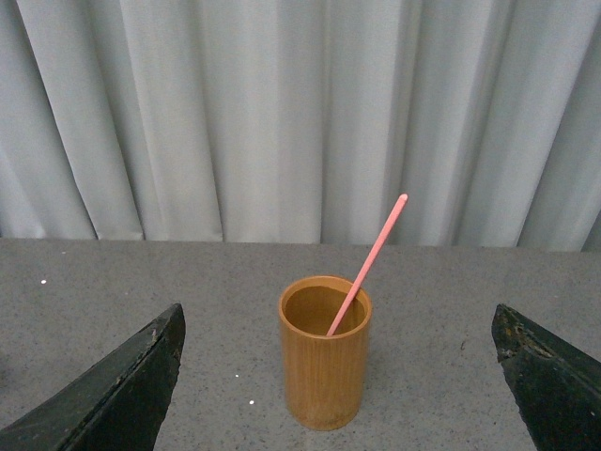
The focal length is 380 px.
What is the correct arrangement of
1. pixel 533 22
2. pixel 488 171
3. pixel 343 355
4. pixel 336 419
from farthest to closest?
pixel 488 171 > pixel 533 22 > pixel 336 419 > pixel 343 355

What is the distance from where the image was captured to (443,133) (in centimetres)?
57.9

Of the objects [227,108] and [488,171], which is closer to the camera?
[227,108]

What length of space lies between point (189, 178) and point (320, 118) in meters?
0.223

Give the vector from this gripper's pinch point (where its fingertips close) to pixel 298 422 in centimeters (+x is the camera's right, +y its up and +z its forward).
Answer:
(-1.1, -16.8, 26.8)

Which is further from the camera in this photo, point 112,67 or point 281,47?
point 112,67

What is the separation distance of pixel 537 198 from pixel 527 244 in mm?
97

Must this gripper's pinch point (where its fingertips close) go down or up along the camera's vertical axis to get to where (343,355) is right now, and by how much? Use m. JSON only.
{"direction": "down", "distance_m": 0.082}

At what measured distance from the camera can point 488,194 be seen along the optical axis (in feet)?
2.127

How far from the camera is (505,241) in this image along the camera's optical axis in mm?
665

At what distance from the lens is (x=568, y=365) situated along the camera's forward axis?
75 mm

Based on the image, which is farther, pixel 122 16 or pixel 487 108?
pixel 487 108

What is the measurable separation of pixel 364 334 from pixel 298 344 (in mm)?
58

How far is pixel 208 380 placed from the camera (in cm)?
41.0

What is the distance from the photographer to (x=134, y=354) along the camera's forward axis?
0.255ft

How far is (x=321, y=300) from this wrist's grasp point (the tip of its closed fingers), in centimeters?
27.0

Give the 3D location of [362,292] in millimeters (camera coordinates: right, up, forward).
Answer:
(56, -56, 337)

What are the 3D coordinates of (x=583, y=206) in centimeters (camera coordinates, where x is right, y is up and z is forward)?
(47.6, 4.0, 62.3)

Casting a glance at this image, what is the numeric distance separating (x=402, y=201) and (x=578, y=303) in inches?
15.21

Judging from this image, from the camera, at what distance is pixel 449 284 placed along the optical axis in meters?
0.553

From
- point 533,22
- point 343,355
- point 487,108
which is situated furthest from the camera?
point 487,108

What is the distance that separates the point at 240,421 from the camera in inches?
14.54

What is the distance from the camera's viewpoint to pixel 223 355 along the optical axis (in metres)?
0.439

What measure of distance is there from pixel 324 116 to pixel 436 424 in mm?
431

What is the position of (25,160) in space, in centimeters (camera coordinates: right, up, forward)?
(-43.1, 10.9, 57.9)

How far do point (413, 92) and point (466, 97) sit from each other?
0.076 metres

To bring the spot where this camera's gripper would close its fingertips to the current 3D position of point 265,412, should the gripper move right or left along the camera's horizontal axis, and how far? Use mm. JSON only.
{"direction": "left", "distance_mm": 44}
